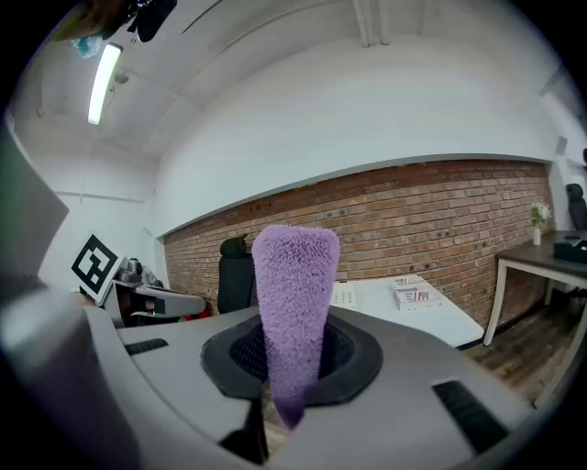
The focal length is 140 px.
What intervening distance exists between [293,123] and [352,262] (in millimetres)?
1068

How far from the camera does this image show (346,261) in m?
0.861

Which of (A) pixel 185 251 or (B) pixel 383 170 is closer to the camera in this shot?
(B) pixel 383 170

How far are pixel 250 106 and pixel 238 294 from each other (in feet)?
5.445

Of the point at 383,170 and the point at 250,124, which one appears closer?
the point at 383,170

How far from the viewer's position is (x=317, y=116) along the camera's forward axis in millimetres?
786

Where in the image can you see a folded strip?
(294, 295)

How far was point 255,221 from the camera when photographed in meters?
1.149

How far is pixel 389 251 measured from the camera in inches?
29.76

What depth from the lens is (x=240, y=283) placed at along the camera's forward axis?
0.902 meters

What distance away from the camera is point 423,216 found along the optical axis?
0.671m

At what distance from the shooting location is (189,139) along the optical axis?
1489 millimetres

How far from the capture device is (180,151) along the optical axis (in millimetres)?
1589

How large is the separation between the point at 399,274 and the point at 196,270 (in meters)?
2.091

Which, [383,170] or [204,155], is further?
[204,155]

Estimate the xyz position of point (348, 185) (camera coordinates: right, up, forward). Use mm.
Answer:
(356, 318, 859)

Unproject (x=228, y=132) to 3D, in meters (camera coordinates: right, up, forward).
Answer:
(-0.654, 1.009, 1.126)

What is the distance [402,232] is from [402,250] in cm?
10.7
